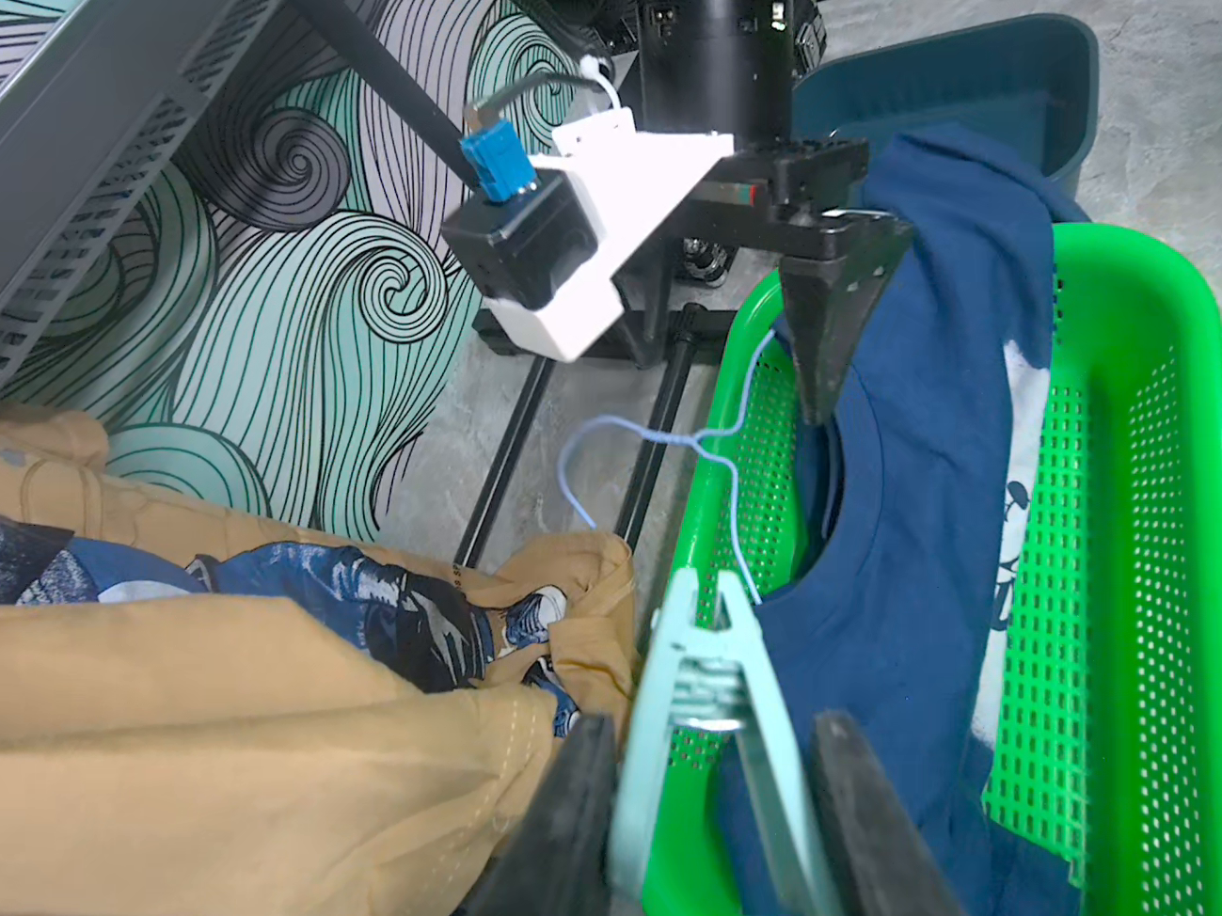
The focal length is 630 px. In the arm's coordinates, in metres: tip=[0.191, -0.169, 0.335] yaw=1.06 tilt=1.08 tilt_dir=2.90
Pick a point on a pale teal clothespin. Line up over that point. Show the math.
Pale teal clothespin: pixel (693, 701)
Where the gripper would land: (736, 739)
Offset right in the image ≈ -0.008 m
Offset up in the image ≈ 0.006 m
Image right, in the arm's axes = (cos(yaw), sin(yaw)) = (cos(1.06), sin(1.06)) = (0.489, 0.872)
Image up, in the arm's axes = (-sin(yaw), cos(yaw)) = (-0.872, 0.489)
Move = offset right · image right + offset up · image up = -0.008 · (0.489, 0.872) + 0.006 · (-0.872, 0.489) = (-0.009, -0.004) m
Target = tip + move = (0.191, -0.169) + (-0.009, -0.004) = (0.182, -0.173) m
Length of the move = √((-0.009)² + (-0.004)²) = 0.010 m
Lined up to begin with (within 0.02 m)? 0.010 < 0.02, so yes
